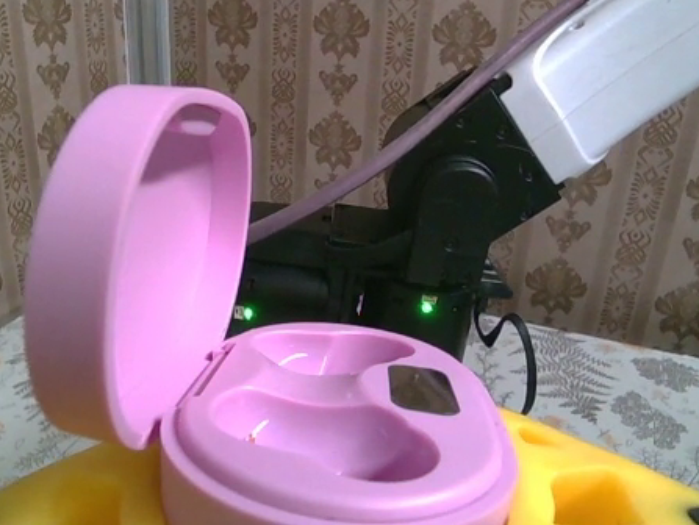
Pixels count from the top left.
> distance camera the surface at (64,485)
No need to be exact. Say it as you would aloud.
Seven centimetres
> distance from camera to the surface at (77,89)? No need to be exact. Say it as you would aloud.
Sixty-eight centimetres
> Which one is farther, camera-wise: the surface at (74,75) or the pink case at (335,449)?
The surface at (74,75)
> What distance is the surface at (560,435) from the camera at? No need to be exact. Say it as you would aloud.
Eight centimetres
